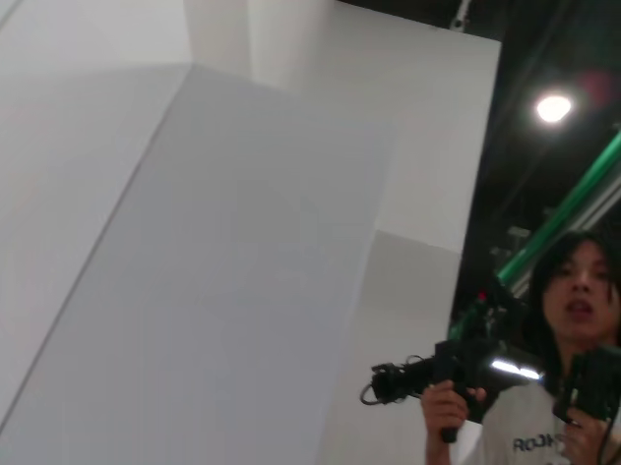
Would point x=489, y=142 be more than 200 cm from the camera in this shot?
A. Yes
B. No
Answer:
A
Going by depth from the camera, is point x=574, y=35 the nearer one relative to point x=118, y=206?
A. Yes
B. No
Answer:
B
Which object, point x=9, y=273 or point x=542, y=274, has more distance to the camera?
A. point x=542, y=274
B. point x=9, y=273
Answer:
A
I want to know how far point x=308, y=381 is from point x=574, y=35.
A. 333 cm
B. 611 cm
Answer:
A
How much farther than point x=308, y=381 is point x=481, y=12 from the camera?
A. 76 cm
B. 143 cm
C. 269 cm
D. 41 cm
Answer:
C
